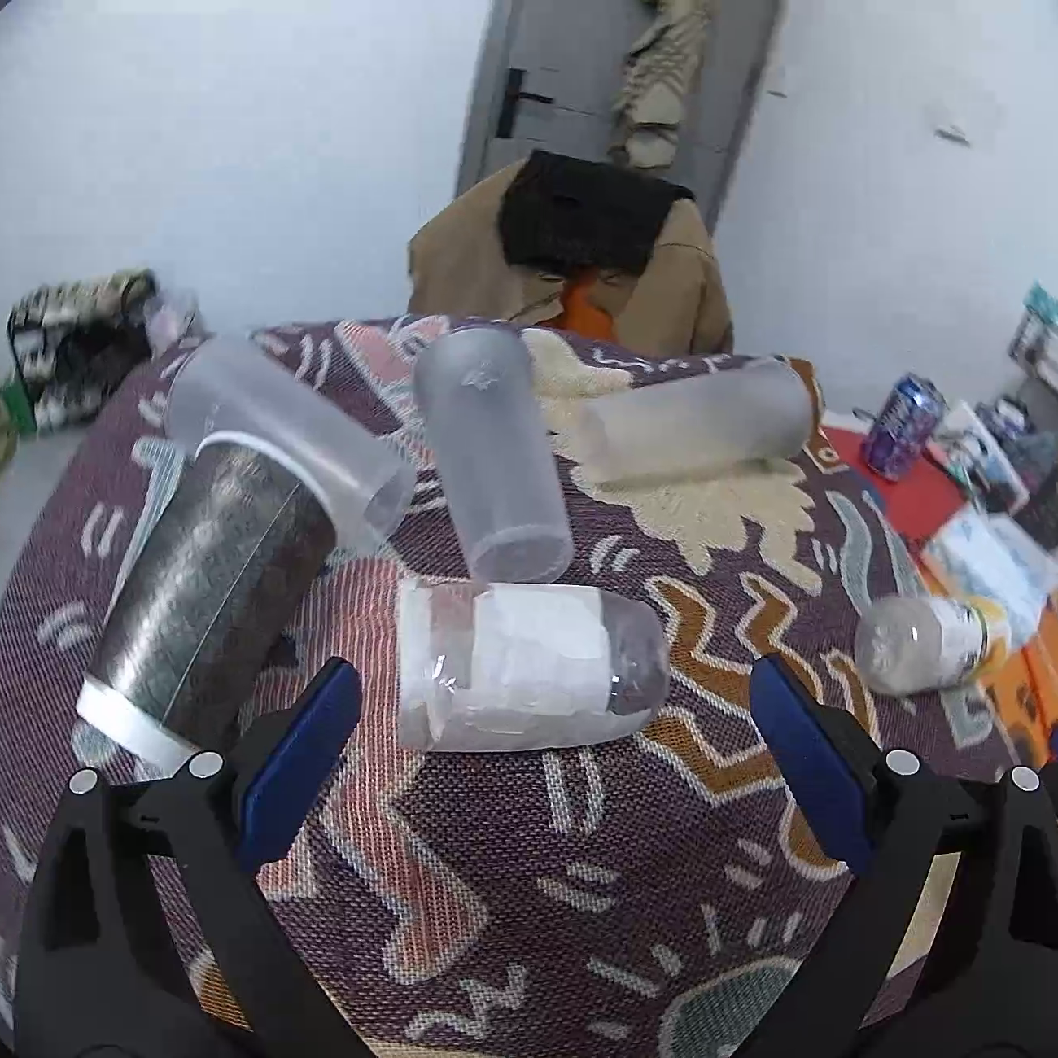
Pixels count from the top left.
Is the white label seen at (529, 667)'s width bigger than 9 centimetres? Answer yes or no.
no
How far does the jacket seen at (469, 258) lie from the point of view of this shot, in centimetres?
81.8 centimetres
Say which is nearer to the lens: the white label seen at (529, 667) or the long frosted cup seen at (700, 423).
the white label
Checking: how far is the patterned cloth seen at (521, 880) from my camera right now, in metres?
0.164 metres
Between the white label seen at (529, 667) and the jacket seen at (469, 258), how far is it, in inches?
33.5 inches
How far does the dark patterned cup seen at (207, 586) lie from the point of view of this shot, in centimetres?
15.5 centimetres
